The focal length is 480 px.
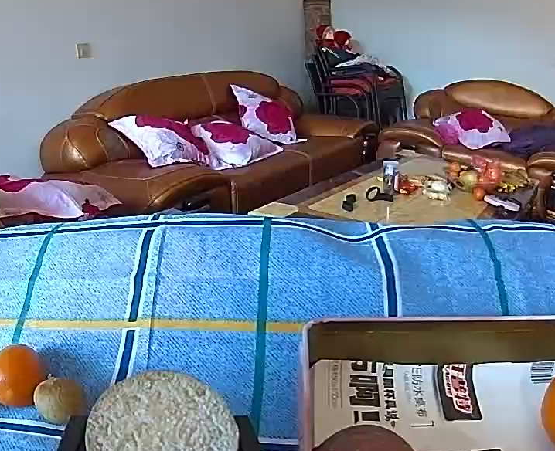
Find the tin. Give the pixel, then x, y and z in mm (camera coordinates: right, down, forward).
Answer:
(458, 331), at (100, 52, 239)

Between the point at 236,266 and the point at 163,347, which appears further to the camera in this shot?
the point at 236,266

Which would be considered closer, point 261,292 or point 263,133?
point 261,292

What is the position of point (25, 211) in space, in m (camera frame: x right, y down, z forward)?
(-0.724, -0.058, 1.246)

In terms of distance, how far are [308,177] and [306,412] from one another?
251.8 centimetres

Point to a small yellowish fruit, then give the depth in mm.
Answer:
[59, 398], 211 mm

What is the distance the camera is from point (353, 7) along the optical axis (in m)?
4.044

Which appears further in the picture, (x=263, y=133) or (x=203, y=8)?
(x=203, y=8)

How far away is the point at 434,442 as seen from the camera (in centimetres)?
20.8

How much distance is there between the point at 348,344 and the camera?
0.239 metres

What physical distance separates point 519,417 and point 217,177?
1969mm

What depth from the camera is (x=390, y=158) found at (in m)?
3.069

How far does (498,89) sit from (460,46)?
57.2 centimetres

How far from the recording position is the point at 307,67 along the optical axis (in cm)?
397.6

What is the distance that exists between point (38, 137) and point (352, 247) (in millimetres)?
2413

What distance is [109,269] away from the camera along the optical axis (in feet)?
0.971

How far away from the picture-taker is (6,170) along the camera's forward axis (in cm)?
215.4

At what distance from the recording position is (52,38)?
2266 millimetres

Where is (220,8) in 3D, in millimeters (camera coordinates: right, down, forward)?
(-332, -1636, 3306)
